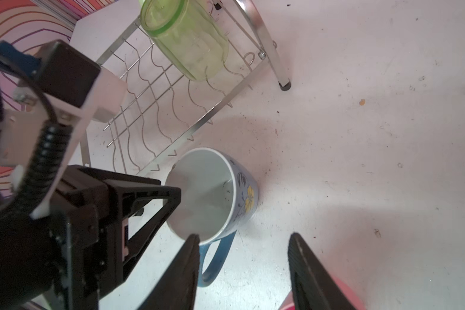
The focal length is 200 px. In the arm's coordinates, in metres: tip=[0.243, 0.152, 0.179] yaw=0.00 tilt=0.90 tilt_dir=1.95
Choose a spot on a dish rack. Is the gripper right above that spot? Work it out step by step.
Dish rack: pixel (155, 88)
Where the gripper would land: (297, 222)
Offset right in the picture ≈ -0.261 m
Offset up in the picture ≈ 0.234 m
Picture right, in the arm's axes = (cos(yaw), sin(yaw)) = (cos(0.00), sin(0.00)) = (1.000, 0.000)
Picture up, in the arm's axes = (-sin(yaw), cos(yaw)) = (0.000, 1.000)
Move = offset right · picture right + offset up · picture up = -0.261 · (1.000, 0.000) + 0.234 · (0.000, 1.000) = (-0.261, 0.234) m
Goal = tip + move = (0.243, 0.152) + (-0.261, 0.234) = (-0.018, 0.386) m
Distance to move = √((-0.261)² + 0.234²) = 0.351 m
Lined up (within 0.02 m)? 0.351 ≥ 0.02, so no
